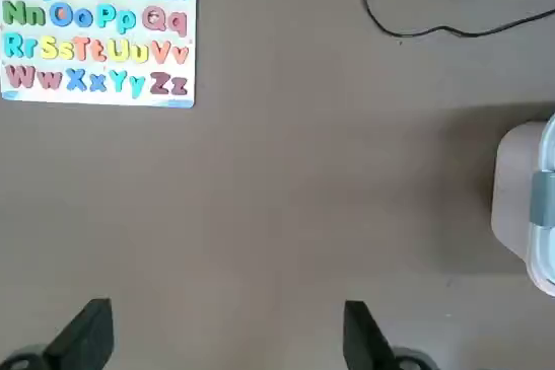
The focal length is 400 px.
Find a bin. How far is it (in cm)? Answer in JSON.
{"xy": [513, 195], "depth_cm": 53.4}
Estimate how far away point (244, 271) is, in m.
0.657
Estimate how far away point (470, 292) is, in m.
0.652
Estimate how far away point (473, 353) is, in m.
0.676
